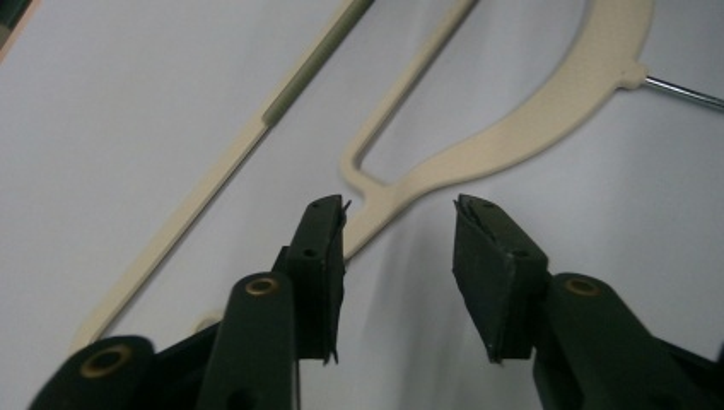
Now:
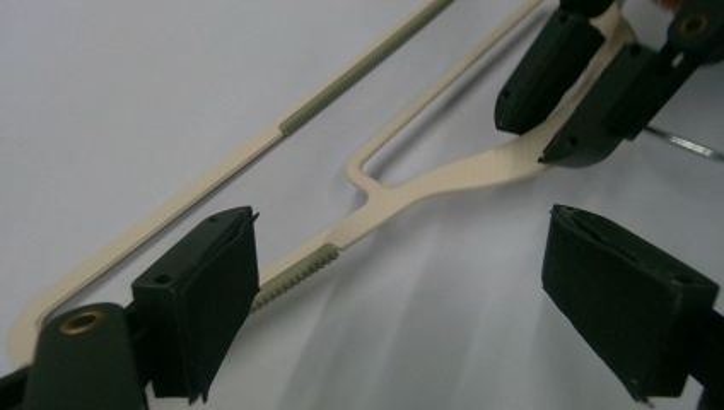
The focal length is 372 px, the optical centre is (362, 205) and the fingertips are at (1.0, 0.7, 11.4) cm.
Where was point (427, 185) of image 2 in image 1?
[420, 179]
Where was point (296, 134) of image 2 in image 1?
[279, 124]
